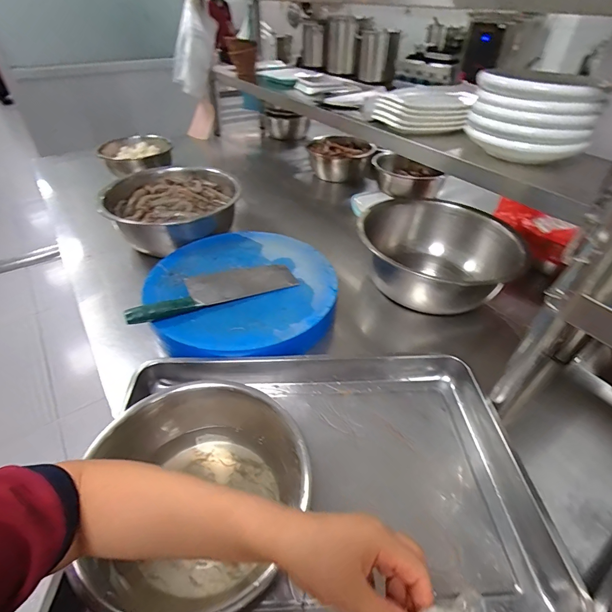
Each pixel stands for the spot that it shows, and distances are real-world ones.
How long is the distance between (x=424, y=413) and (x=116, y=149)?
4.461ft

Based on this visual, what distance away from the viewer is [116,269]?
1.029m

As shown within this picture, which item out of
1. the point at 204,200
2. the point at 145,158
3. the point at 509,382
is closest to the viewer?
the point at 509,382

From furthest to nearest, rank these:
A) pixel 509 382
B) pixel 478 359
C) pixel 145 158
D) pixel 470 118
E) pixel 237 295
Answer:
pixel 145 158 > pixel 478 359 > pixel 470 118 > pixel 237 295 > pixel 509 382

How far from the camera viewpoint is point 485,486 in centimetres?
52.2

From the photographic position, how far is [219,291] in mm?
755

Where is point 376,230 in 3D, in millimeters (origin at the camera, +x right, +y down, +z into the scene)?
(176, -188, 901)

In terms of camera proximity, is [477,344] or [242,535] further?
[477,344]

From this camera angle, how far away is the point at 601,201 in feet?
1.269

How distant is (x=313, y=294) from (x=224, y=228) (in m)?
0.387

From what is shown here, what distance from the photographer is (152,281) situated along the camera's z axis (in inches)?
30.91

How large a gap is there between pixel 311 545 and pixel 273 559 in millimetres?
30

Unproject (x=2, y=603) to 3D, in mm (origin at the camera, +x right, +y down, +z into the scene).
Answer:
(-210, 205, 241)

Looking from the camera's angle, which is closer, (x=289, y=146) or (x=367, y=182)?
(x=367, y=182)

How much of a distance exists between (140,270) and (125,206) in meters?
0.180

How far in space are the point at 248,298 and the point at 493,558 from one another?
22.71 inches

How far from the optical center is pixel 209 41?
1.527m

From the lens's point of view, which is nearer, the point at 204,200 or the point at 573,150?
the point at 573,150

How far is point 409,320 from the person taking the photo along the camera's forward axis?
3.021 ft

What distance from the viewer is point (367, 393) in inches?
25.65

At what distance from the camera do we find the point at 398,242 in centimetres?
93.5

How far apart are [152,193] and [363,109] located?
25.75 inches

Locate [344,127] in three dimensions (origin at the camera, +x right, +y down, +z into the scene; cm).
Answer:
(18.9, -87.7, 177.1)
